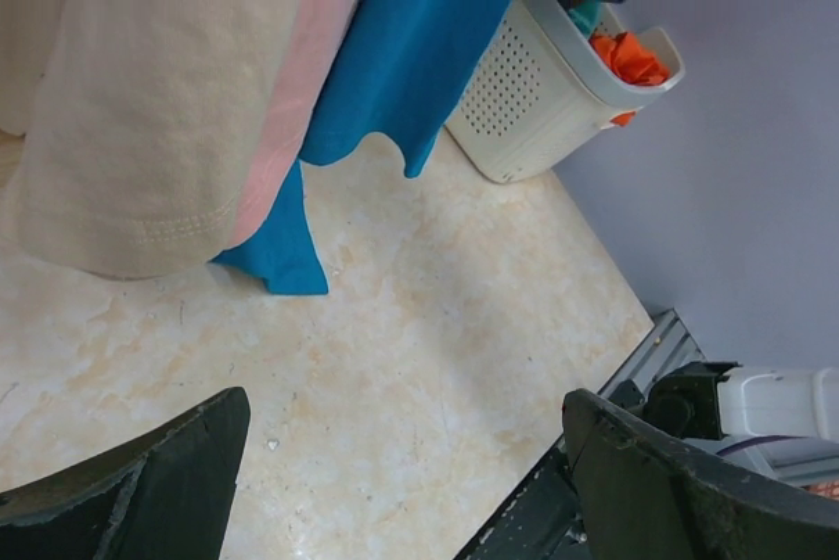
left shift needed to align gripper with the pink garment near (x=323, y=20)? Answer yes or no. yes
How far forward until the jaws are level with the pink garment near (x=323, y=20)? Roughly is fine. It's 13 centimeters.
